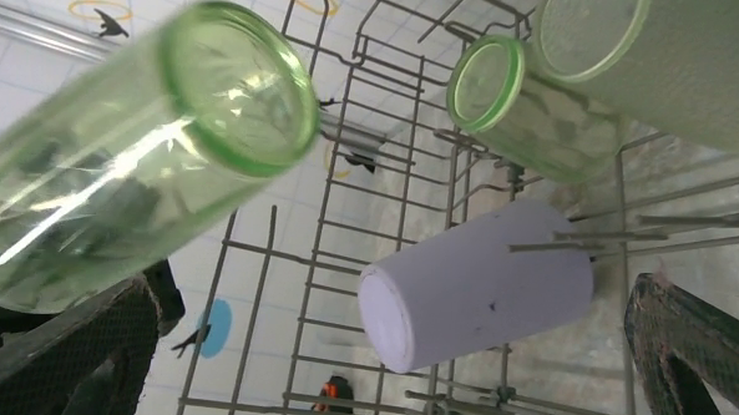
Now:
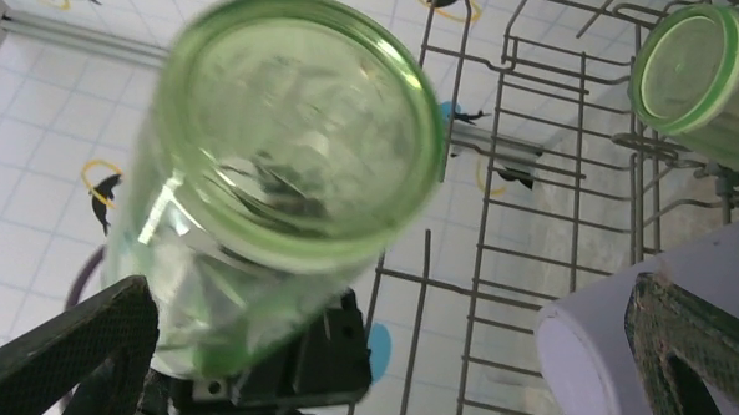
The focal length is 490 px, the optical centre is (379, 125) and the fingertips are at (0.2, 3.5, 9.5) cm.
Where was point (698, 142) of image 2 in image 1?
[489, 140]
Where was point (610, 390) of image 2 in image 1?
[408, 326]
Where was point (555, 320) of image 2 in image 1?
[373, 277]
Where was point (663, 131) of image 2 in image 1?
[467, 129]
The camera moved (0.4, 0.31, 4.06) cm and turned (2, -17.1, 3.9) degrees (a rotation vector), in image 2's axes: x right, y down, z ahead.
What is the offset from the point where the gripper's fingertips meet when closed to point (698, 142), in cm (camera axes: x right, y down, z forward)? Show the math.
Match in image 1: (489, 140)
Lens distortion: small, but there's too little parallax to triangulate reliably
Depth by eye ≈ 23.0 cm
Right of the camera ≈ 15.2 cm
Down from the camera ≈ 0.8 cm
From the fingertips = (right, down, depth) - fingertips = (15.2, 0.8, 23.0) - (0.2, 3.5, 9.5) = (15.0, -2.7, 13.5) cm
Between the fingers? no
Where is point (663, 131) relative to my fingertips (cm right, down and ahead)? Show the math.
Match in image 1: (467, 129)
Lens distortion: small, but there's too little parallax to triangulate reliably
Depth by eye ≈ 23.6 cm
Right of the camera = (x - centre x) × depth / focal length = (663 - 379) × 23.6 / 490 = 13.7 cm
Down from the camera = (y - centre y) × depth / focal length = (131 - 125) × 23.6 / 490 = 0.3 cm
From the fingertips = (right, down, depth) - fingertips = (13.7, 0.3, 23.6) - (0.2, 3.5, 9.5) = (13.5, -3.2, 14.1) cm
Between the fingers? no
